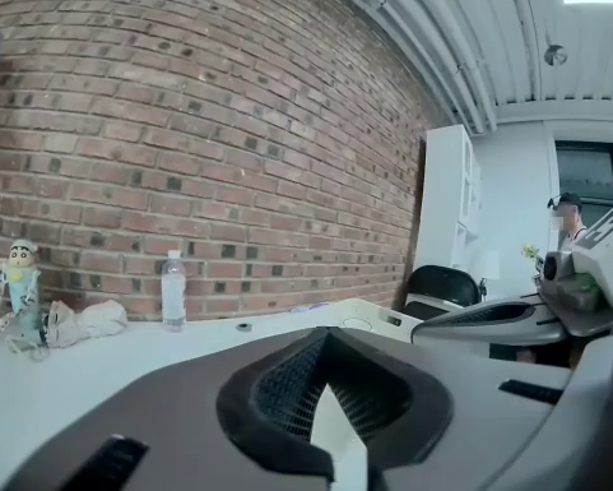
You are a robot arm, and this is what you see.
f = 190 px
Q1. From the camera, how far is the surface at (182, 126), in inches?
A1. The camera is 18in from the surface at (182, 126).

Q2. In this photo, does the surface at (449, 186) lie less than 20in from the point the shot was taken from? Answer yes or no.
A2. no

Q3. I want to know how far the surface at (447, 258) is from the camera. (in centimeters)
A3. Roughly 97cm from the viewpoint.

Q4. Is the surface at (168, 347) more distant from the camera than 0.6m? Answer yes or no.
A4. no

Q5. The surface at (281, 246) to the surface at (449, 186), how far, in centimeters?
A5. ~108cm

